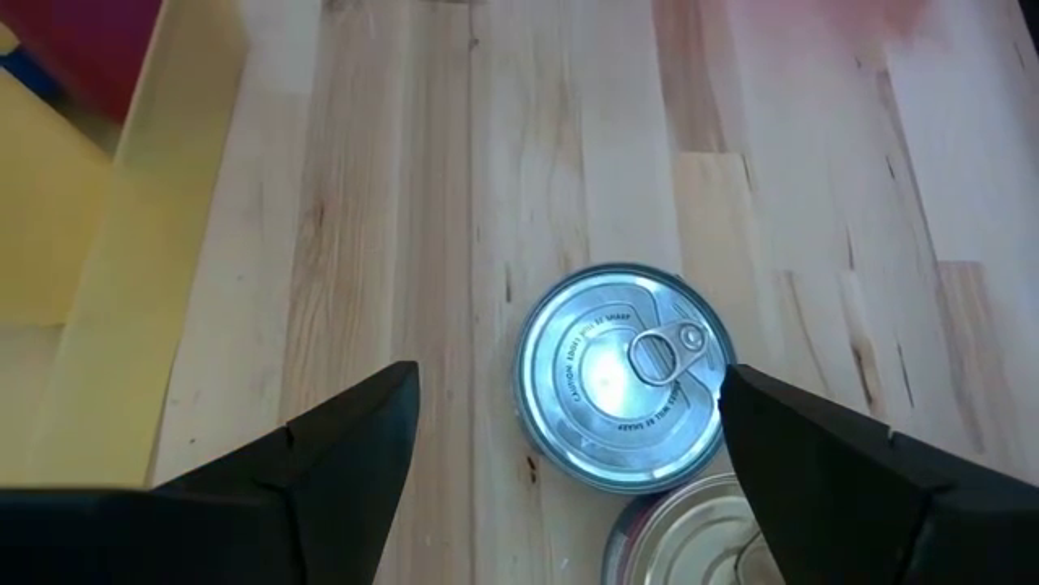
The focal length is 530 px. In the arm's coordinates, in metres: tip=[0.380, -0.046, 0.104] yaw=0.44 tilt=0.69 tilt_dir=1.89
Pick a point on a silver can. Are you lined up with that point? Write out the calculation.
Silver can: at (625, 377)
Going straight down, the gripper lands at: (526, 420)
Gap right in the image ≈ 0.037 m
Gap up in the image ≈ 0.016 m
Image right, in the arm's axes = (cos(yaw), sin(yaw)) = (cos(0.44), sin(0.44)) = (0.905, 0.426)
Image up, in the arm's axes = (-sin(yaw), cos(yaw)) = (-0.426, 0.905)
Move = gap right × image right + gap up × image up = 0.037 × (0.905, 0.426) + 0.016 × (-0.426, 0.905) = (0.027, 0.030) m
Goal = tip + move = (0.380, -0.046) + (0.027, 0.030) = (0.407, -0.016) m
Length of the move = √(0.027² + 0.030²) = 0.040 m
Lined up (within 0.02 m)? 0.040 ≥ 0.02, so no
